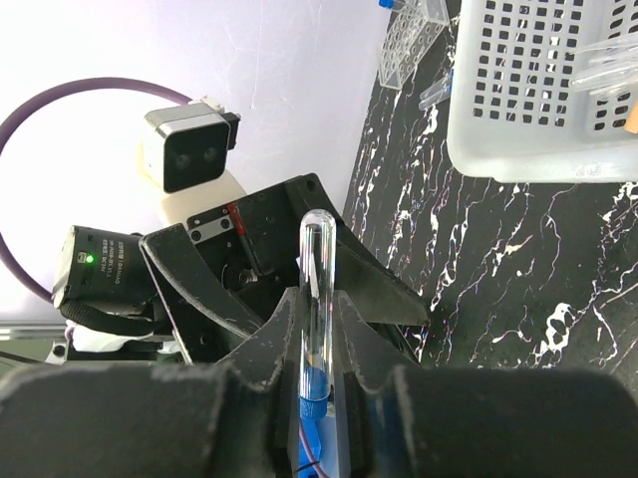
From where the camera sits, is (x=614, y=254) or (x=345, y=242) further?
(x=614, y=254)

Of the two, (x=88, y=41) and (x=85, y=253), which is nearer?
(x=85, y=253)

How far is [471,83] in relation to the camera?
12.07 inches

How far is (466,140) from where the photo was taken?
11.85 inches

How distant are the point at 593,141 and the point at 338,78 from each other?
20.90 inches

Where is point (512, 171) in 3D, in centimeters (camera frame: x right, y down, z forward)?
(12.3, -4.7, 25.2)

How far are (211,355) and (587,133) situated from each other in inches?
12.45

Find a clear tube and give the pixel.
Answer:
[317,269]

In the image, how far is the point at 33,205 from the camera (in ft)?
2.297

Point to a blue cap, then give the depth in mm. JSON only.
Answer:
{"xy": [315, 392], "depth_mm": 154}

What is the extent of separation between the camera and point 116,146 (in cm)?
68.7

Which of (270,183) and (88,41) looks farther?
(270,183)

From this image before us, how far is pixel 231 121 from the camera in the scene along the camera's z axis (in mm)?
228

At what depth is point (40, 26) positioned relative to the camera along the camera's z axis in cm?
59.8

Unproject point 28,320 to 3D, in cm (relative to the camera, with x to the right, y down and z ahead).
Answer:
(-61.0, 15.9, 79.9)

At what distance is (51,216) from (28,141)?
0.455ft

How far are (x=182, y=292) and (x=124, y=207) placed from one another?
2.114ft

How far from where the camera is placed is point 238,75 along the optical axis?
70.0 cm

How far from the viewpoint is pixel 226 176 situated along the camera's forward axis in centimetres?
25.2
